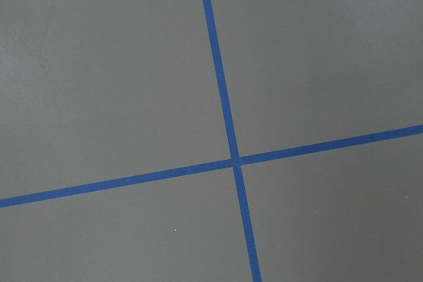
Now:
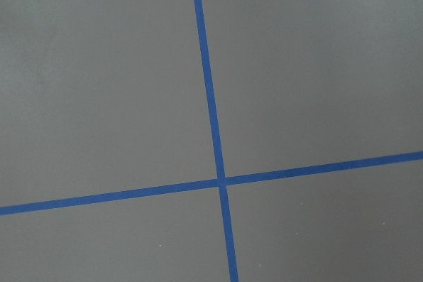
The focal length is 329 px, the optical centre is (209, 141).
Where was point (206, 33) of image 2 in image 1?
[212, 7]
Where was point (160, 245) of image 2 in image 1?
[174, 230]
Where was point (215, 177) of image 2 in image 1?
[228, 157]
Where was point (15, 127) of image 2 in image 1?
[16, 114]
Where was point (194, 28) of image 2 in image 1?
[200, 2]
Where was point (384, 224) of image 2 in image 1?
[407, 198]
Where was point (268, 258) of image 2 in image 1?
[288, 238]
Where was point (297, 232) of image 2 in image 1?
[316, 211]
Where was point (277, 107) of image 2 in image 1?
[291, 81]
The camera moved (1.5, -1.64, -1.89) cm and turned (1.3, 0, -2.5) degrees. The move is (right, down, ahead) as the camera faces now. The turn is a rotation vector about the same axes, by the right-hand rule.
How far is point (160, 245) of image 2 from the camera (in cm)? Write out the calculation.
In image 1: (174, 230)
Lens distortion: small
With the camera's turn undone = (174, 230) rotated by (-1.3, 0, 2.5) degrees = (170, 236)
Shift in x = 170 − 160 = 10 px
Pixels from centre = 170 − 209 = -39 px
Depth = (focal length × move right − pixels from centre × move ahead) ÷ shift = (329 × 1.5 − (-39) × (-1.89)) ÷ 10 = (493.5 − 73.71) ÷ 10 = 419.79 ÷ 10 = 42.0 cm
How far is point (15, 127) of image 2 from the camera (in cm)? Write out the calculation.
In image 1: (16, 114)
Lens distortion: small
With the camera's turn undone = (16, 114) rotated by (-1.3, 0, 2.5) degrees = (18, 113)
Shift in y = 113 − 127 = -14 px
Pixels from centre = 113 − 141 = -28 px
Depth = (focal length × move down − pixels from centre × move ahead) ÷ shift = (329 × (-1.64) − (-28) × (-1.89)) ÷ (-14) = (-539.56 − 52.92) ÷ (-14) = -592.48 ÷ (-14) = 42.3 cm
